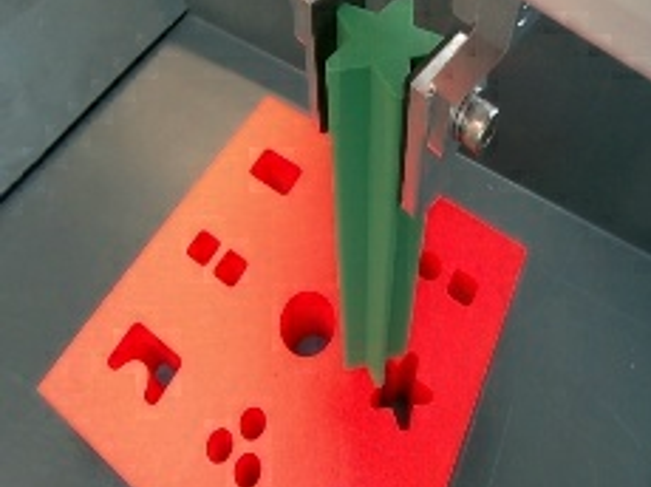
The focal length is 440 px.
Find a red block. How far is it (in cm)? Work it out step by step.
Location: (213, 380)
Endpoints: (128, 270), (455, 464)
Apparent size = sqrt((455 - 128)^2 + (464 - 270)^2) = 380 px
True size: about 23.2 cm
Distance = focal length * true size / apparent size = 440 * 23.2 / 380 = 26.9 cm
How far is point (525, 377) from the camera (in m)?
0.327
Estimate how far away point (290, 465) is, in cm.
24.8
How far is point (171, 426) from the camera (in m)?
0.257
